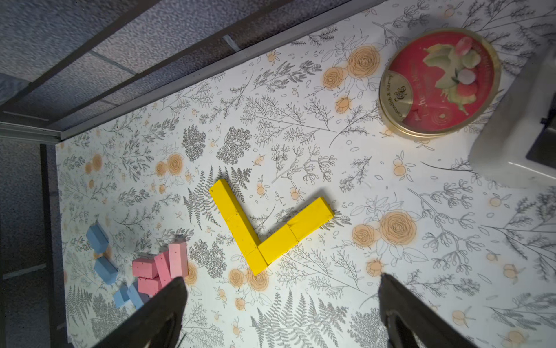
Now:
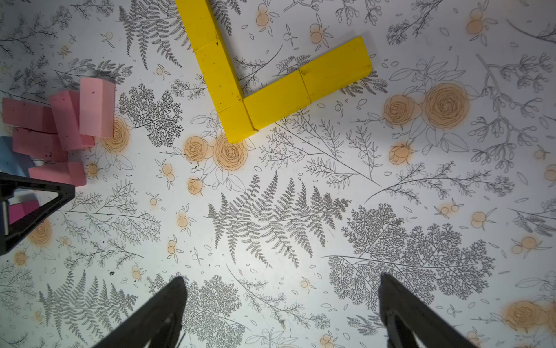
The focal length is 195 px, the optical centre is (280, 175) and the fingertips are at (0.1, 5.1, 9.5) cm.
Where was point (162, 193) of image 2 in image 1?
[221, 310]
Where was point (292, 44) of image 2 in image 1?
[281, 202]
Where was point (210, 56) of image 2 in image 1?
[233, 222]
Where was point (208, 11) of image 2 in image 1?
[229, 197]
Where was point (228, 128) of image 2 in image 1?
[252, 265]
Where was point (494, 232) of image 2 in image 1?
[479, 329]
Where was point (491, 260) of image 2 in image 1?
out of view
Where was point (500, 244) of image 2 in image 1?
[489, 340]
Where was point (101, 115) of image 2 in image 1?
[181, 264]
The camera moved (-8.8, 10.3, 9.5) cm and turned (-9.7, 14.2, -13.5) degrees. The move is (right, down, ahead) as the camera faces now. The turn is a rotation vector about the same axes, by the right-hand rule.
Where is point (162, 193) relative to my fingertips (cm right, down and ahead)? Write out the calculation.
In image 1: (221, 310)
Lens distortion: small, but non-square pixels can throw off triangulation
Estimated depth ≈ 23.5 cm
Right of the camera ≈ -14.3 cm
Down from the camera ≈ 2.0 cm
From the fingertips = (right, down, depth) − fingertips = (-14.3, 2.0, 23.5) − (0.1, 5.1, 9.5) = (-14.4, -3.1, 14.0) cm
Would closing now pinch that exact spot? no
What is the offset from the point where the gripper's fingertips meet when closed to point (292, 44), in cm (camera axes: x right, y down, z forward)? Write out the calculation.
In image 1: (281, 202)
Lens distortion: small, but non-square pixels can throw off triangulation
Estimated depth ≈ 19.9 cm
Right of the camera ≈ 1.2 cm
Down from the camera ≈ -12.4 cm
From the fingertips = (right, down, depth) − fingertips = (1.2, -12.4, 19.9) − (0.1, 5.1, 9.5) = (1.1, -17.5, 10.4) cm
Would closing now pinch that exact spot? no
